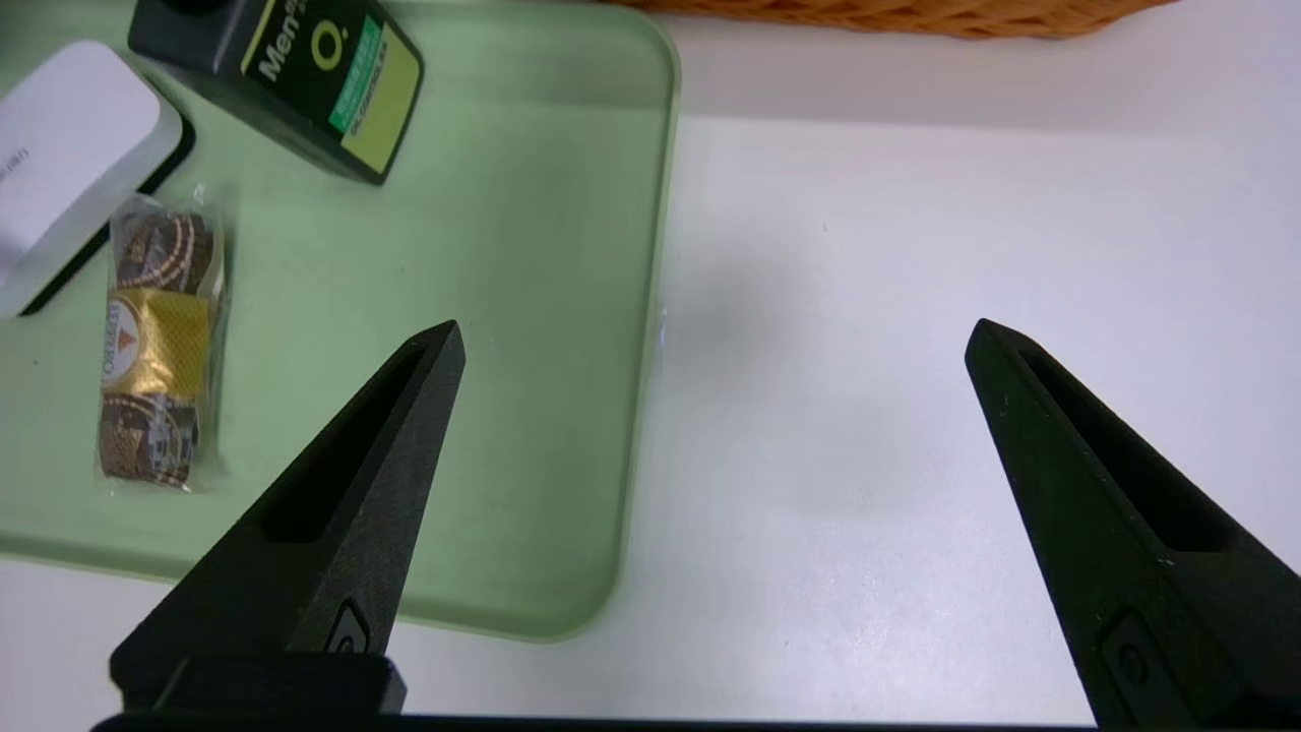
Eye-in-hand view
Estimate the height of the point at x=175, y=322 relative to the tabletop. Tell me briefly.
Relative to the tabletop, the height of the point at x=175, y=322 is 1.3in.
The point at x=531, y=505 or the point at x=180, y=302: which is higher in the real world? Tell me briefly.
The one that's higher is the point at x=180, y=302.
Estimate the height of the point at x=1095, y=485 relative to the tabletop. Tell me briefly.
The point at x=1095, y=485 is 7.5in above the tabletop.
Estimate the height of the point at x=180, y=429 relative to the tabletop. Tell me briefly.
Measured up from the tabletop, the point at x=180, y=429 is at 1.0in.
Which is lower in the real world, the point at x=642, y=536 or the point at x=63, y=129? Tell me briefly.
Of the point at x=642, y=536 and the point at x=63, y=129, the point at x=642, y=536 is lower.
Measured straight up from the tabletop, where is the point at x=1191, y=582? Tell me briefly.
The point at x=1191, y=582 is 8.0in above the tabletop.
